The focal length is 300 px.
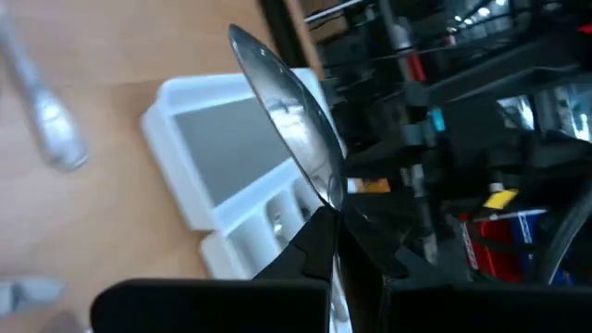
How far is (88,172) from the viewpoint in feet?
0.662

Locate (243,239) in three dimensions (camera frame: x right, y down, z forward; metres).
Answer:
(-0.053, 0.068, 0.291)

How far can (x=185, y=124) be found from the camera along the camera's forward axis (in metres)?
0.280

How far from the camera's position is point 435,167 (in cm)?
22.1

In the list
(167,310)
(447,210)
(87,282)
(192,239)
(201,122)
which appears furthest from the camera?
(201,122)

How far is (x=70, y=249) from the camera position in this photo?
0.183 m

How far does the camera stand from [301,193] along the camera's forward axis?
14.76 inches

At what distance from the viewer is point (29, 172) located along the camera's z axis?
0.573 ft

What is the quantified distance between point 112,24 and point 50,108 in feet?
0.320

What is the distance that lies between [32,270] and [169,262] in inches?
3.42

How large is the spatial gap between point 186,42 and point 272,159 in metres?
0.167

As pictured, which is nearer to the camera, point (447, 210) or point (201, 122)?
point (447, 210)

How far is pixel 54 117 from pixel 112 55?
7.6 centimetres

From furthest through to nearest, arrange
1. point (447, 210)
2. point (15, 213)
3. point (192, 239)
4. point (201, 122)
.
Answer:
point (201, 122) → point (192, 239) → point (447, 210) → point (15, 213)

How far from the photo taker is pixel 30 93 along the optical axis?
18.2 cm

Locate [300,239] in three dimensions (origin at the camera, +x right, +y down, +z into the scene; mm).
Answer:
(0, 18, 78)

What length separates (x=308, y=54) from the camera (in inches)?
23.26

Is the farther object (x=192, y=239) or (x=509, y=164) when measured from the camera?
(x=192, y=239)

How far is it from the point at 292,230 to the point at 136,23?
25.5 cm

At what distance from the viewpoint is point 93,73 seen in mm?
221

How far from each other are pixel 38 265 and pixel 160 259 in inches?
3.01

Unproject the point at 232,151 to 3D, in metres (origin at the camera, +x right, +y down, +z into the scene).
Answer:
(-0.072, -0.020, 0.328)

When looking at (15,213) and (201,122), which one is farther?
(201,122)
